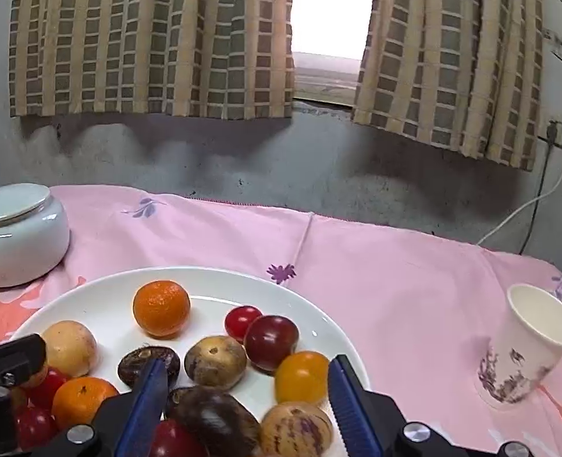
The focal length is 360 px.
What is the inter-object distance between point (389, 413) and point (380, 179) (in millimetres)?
890

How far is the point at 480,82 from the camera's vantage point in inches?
24.29

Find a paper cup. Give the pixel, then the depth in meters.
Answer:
[527,344], 0.197 meters

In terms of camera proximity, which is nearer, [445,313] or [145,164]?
[445,313]

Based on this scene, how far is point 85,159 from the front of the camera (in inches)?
40.22

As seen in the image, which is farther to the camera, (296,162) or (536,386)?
(296,162)

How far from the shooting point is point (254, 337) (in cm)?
23.8

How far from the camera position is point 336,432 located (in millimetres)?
190

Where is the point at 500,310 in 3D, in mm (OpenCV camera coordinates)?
(243, 81, 333)

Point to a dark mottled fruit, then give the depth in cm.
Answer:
(216, 423), 15.0 cm

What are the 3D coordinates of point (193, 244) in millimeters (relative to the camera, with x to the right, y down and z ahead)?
(-100, 17, 401)

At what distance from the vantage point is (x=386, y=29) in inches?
26.72

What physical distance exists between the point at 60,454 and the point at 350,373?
0.086 metres

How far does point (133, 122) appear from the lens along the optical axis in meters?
0.961

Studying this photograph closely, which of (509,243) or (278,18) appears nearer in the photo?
(278,18)

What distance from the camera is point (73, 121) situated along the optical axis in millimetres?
978

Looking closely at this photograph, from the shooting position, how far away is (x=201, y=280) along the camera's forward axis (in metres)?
0.310

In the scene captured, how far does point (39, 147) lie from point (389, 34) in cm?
113.5

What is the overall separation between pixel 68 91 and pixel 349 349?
1050 millimetres
